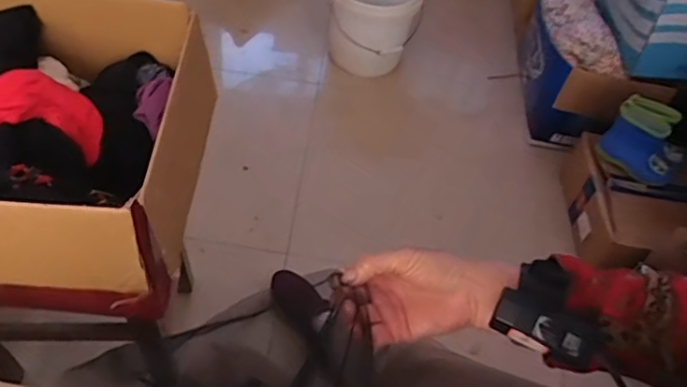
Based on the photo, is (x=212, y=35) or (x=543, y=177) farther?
(x=212, y=35)

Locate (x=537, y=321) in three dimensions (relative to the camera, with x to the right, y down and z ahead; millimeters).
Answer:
(135, 88, 430)

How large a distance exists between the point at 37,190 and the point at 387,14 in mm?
1079

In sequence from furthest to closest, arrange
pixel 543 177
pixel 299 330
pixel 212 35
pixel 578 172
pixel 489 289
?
pixel 212 35, pixel 543 177, pixel 578 172, pixel 299 330, pixel 489 289

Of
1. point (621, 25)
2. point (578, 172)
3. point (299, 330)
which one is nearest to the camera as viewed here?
point (299, 330)

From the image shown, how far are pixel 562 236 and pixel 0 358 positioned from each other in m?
1.471

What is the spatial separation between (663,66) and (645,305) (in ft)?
3.470

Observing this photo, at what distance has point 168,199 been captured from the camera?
1.937 feet

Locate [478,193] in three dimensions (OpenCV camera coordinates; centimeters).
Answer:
(41.8, -0.2, 187.2)

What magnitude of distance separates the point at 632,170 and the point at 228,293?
906mm

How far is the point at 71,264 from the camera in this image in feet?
1.905

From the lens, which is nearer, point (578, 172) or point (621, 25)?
point (621, 25)

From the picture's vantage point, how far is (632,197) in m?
1.253

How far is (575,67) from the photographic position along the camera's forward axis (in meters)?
1.379

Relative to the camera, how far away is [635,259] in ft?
3.993

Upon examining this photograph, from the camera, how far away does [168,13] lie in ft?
2.300

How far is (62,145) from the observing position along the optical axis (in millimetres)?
623

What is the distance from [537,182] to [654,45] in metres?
0.588

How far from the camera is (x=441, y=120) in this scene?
5.772 ft

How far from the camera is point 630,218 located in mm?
1209

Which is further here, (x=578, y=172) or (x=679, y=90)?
(x=578, y=172)

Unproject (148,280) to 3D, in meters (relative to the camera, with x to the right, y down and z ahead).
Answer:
(-0.204, 0.090, 0.599)

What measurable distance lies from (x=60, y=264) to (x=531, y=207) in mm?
1504
